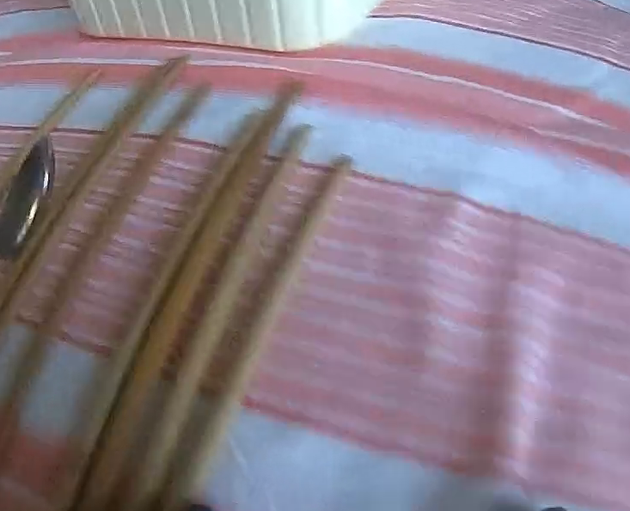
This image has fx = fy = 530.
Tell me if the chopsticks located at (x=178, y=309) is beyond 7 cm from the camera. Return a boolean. True
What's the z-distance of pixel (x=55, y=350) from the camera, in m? 0.144 m
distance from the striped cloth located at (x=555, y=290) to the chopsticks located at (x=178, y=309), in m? 0.108 m
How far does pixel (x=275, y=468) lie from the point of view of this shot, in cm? 11.9 cm
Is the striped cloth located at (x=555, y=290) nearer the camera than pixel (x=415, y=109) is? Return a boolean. True
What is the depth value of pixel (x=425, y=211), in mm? 160 mm
